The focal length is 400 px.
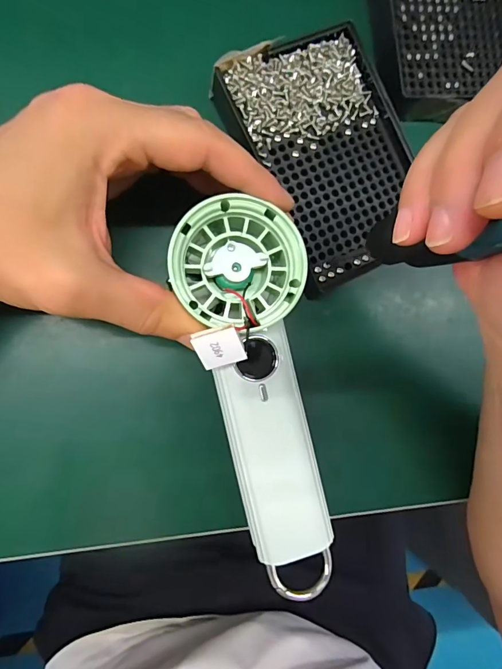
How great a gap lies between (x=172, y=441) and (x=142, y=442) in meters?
0.017

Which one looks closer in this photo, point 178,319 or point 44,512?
point 178,319

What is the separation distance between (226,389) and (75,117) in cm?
12.7

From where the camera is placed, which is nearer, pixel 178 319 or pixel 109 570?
pixel 178 319

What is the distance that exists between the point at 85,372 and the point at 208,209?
0.114 meters

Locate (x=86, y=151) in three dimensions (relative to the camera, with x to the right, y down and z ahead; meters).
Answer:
(-0.059, -0.065, 0.145)

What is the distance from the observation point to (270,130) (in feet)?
0.755

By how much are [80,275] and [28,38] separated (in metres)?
0.851

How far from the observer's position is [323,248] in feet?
0.767

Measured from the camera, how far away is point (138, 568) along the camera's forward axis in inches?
15.30

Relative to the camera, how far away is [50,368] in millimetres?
218

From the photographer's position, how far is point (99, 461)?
22.7 centimetres

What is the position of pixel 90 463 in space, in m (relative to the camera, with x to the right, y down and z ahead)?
(-0.089, 0.072, 0.225)

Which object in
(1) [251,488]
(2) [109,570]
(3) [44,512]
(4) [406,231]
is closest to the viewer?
(4) [406,231]

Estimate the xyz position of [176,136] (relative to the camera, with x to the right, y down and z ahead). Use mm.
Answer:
(-29, -76, 156)

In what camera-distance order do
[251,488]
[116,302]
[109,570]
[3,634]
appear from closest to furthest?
1. [116,302]
2. [251,488]
3. [109,570]
4. [3,634]

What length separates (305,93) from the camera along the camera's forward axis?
232mm

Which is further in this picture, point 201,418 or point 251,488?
point 201,418

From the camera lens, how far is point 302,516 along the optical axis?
0.650 feet

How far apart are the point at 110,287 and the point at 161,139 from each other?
2.36 inches

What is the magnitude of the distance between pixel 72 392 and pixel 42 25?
2.706 ft

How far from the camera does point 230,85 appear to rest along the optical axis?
22.3 cm

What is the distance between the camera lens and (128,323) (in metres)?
0.169
